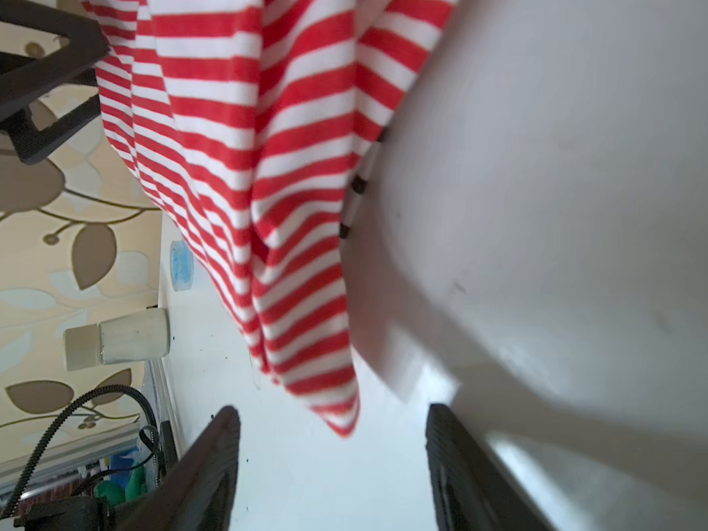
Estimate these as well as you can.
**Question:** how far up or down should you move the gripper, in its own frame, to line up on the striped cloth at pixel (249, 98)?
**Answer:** 0.079 meters up.

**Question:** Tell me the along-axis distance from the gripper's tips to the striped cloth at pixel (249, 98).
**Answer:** 0.027 meters.

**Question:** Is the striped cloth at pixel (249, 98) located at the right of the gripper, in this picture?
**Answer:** No.

